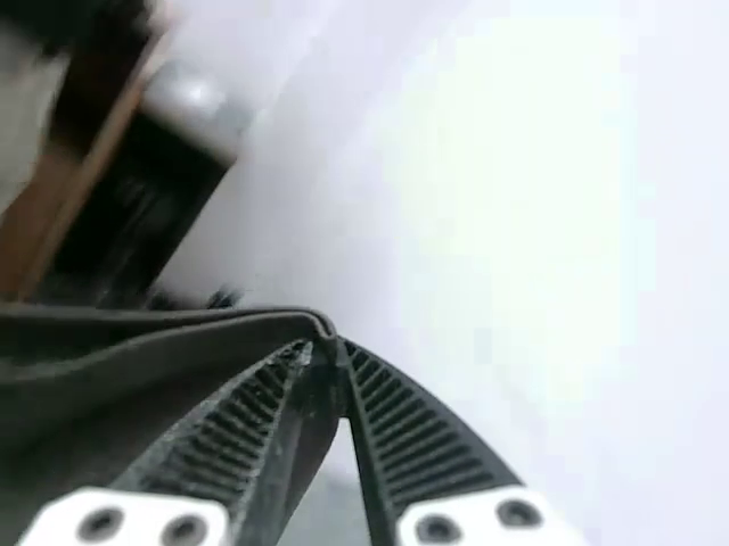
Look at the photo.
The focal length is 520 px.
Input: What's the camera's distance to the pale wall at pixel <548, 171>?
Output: 73.0 cm.
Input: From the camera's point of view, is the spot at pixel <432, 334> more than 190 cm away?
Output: No.
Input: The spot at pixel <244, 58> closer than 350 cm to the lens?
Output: Yes.
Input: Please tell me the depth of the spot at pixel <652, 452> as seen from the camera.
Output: 52.0 cm.
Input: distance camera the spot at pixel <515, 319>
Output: 68.8 cm.
